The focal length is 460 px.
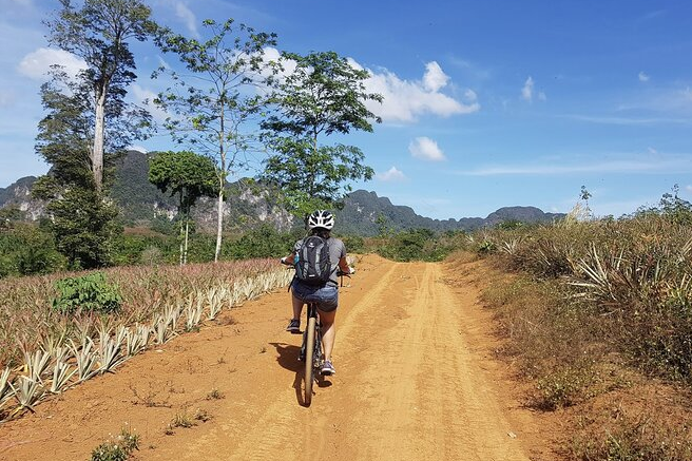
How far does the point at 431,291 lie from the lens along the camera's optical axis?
49.6 ft

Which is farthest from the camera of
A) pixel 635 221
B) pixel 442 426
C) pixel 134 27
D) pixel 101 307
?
pixel 134 27

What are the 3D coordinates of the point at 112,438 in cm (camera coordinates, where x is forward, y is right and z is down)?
(388, -200, 178)

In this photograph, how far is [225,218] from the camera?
20.7m

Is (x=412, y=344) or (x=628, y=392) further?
(x=412, y=344)

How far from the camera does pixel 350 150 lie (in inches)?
760

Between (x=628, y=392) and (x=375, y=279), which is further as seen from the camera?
(x=375, y=279)

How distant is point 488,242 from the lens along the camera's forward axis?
2204cm

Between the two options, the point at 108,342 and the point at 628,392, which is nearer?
the point at 628,392

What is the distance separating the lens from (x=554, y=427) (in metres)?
4.74

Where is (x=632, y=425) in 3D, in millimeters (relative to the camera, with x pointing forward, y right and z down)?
(4048, 2539, 1731)

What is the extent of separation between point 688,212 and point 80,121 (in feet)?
103

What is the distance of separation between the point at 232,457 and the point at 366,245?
3594 centimetres

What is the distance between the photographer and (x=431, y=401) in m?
5.37

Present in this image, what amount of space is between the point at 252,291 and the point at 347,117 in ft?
37.2

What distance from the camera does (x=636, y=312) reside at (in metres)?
6.51

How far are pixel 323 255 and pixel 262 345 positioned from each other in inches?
110

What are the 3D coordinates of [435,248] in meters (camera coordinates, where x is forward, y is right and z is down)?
(38.08, 7.40, 1.50)

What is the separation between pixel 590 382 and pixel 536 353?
4.40 ft

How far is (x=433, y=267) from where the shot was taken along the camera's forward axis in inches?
988

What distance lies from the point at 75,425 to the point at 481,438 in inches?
152

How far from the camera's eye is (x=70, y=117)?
28563 millimetres

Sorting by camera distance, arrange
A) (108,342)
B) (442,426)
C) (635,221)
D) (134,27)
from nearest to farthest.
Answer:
(442,426) → (108,342) → (635,221) → (134,27)
